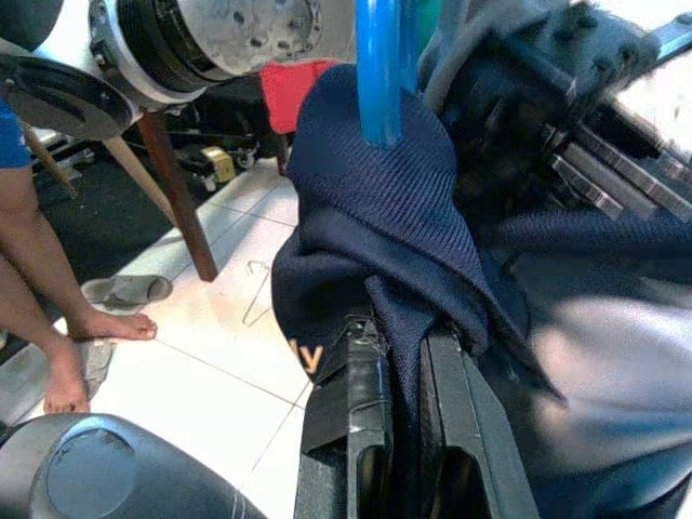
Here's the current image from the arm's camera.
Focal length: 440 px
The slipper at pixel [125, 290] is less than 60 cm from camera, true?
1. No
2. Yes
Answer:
1
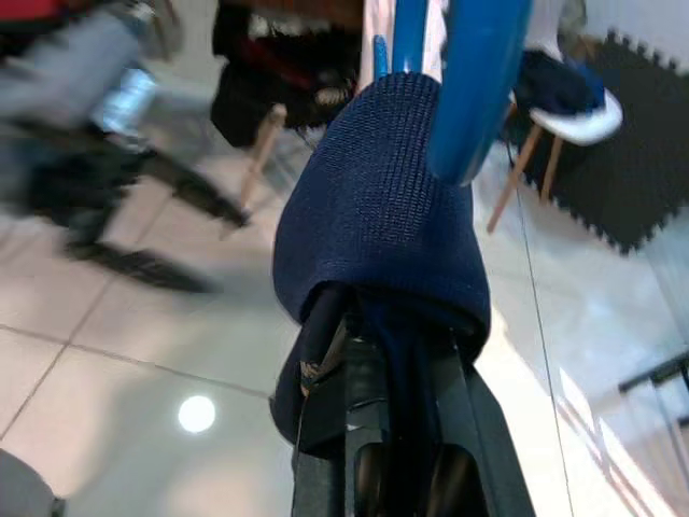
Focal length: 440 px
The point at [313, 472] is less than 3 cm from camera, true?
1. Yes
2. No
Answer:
2
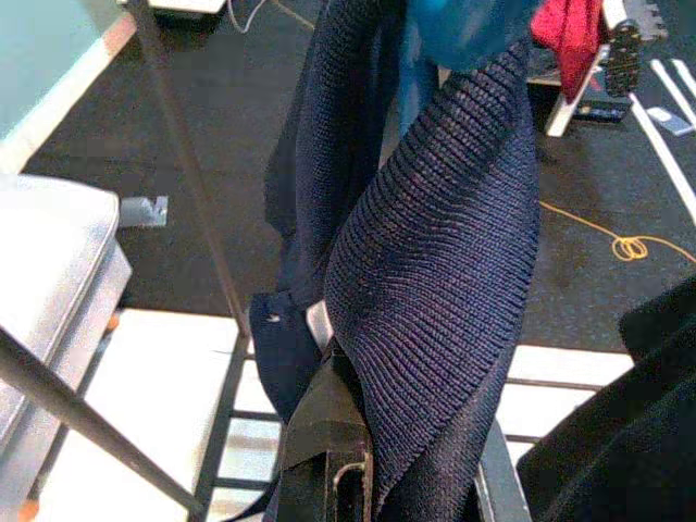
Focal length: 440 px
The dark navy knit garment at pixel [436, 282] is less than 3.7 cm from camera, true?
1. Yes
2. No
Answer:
2
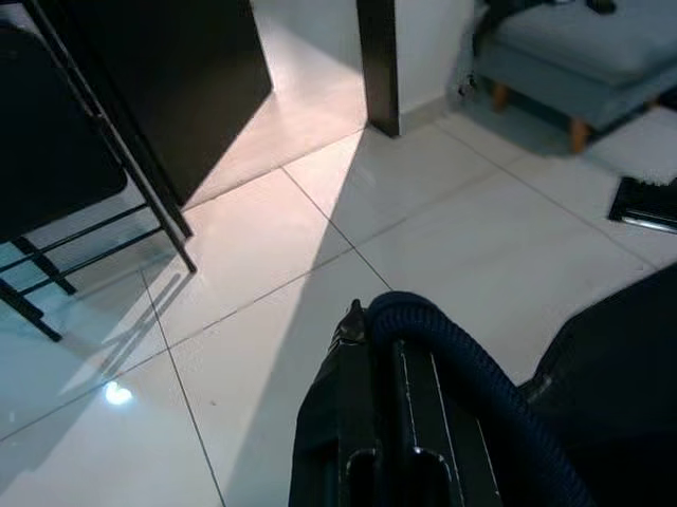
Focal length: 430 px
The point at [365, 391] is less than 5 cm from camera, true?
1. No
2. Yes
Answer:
1
